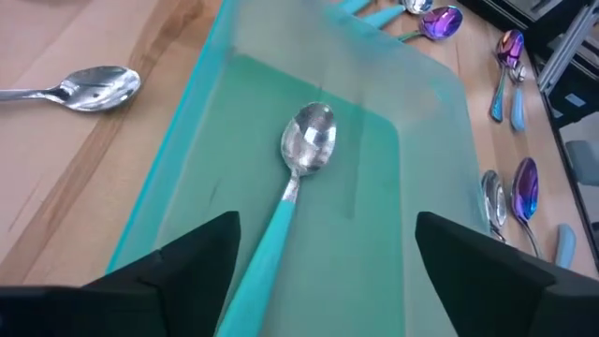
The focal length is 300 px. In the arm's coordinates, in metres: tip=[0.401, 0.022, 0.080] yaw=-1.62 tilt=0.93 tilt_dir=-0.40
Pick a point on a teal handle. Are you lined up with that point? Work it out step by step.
Teal handle: at (268, 255)
Going straight down, the gripper lands at: (264, 264)
Error right in the picture: about 0.002 m
Error up in the picture: about 0.006 m
Picture right, in the arm's axes = (cos(yaw), sin(yaw)) = (cos(-1.62), sin(-1.62)) = (-0.049, -0.999)
Picture up, in the arm's axes = (-sin(yaw), cos(yaw)) = (0.999, -0.049)
Move = error right * picture right + error up * picture up = 0.002 * (-0.049, -0.999) + 0.006 * (0.999, -0.049) = (0.006, -0.002) m
New position = tip + move = (0.401, 0.022) + (0.006, -0.002) = (0.407, 0.020) m
Length of the move = sqrt(0.006^2 + (-0.002)^2) = 0.006 m
Lined up (within 0.02 m)? 0.006 < 0.02, so yes
